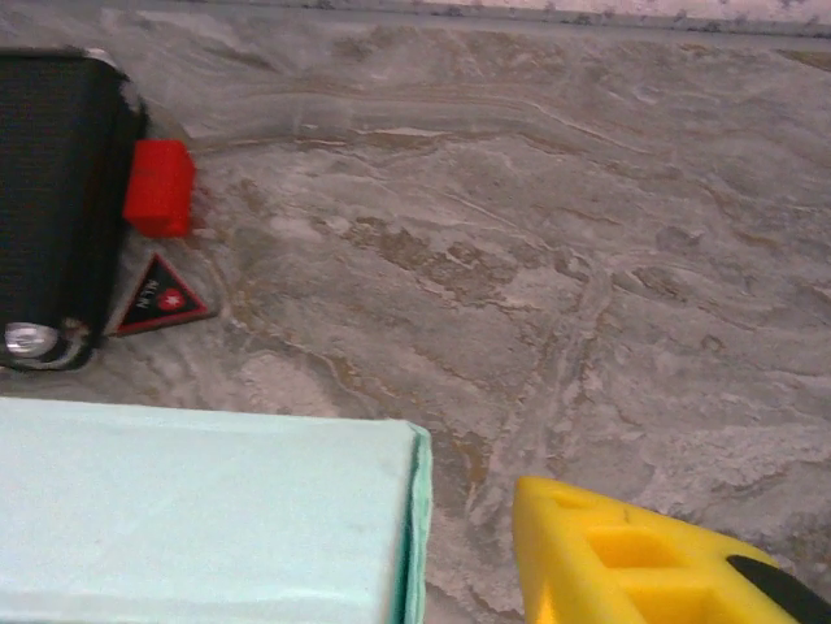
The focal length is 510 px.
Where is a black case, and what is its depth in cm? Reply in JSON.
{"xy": [73, 116], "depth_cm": 30.6}
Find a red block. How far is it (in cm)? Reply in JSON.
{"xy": [157, 207], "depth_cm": 32.9}
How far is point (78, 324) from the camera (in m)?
0.293
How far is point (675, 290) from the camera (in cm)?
34.9
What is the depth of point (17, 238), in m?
0.279
